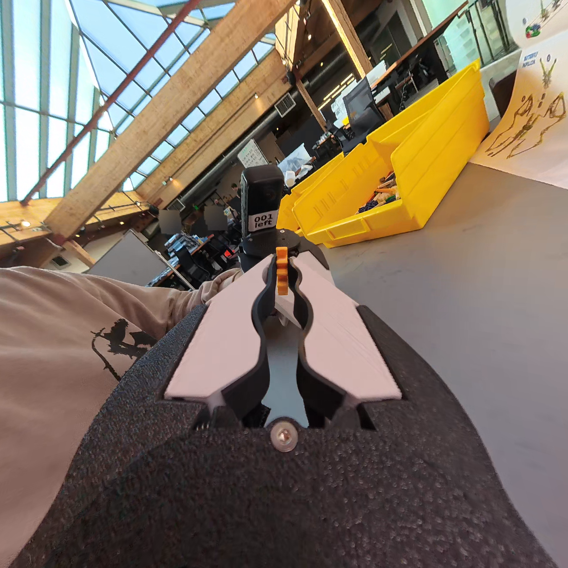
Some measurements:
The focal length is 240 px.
measured depth of the beige sleeve at column 61, row 307: 31.8cm
camera-to-yellow plastic bins at column 430, row 159 distance: 29.2cm
point column 136, row 15 camera depth: 473.8cm
point column 436, row 6 camera range: 402.4cm
point column 202, row 447 distance from lens: 5.0cm
